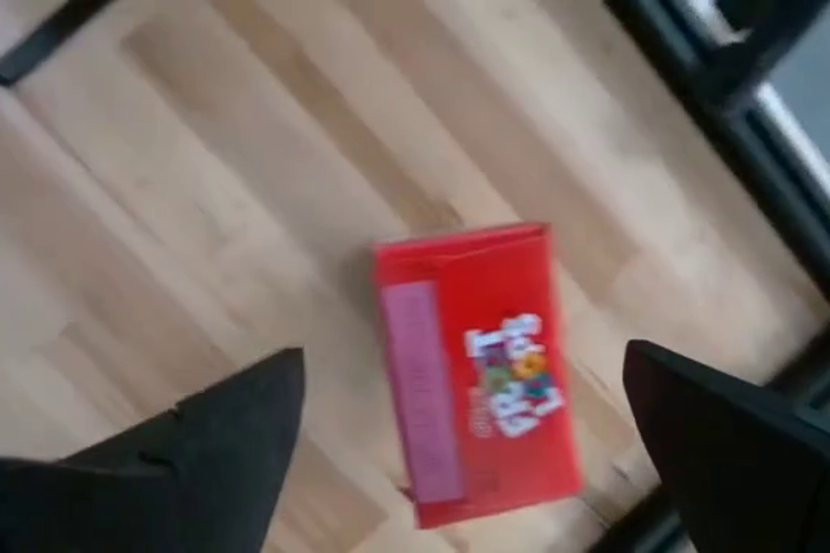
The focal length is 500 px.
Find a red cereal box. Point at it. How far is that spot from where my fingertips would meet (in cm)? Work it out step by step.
Where the fingertips would meet: at (472, 361), depth ~ 10.9 cm
Red cereal box: at (478, 367), depth ~ 11.9 cm
Forward = object depth - fingertip depth = 11.9 - 10.9 = 1.0 cm
Right of the fingertips ~ 0.3 cm
Down from the fingertips ~ 0.3 cm
Total distance = sqrt(forward**2 + right**2 + down**2) = sqrt(1.0**2 + 0.3**2 + 0.3**2) = 1.1 cm
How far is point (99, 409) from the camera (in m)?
0.227
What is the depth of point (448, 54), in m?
0.230
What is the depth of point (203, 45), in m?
0.219
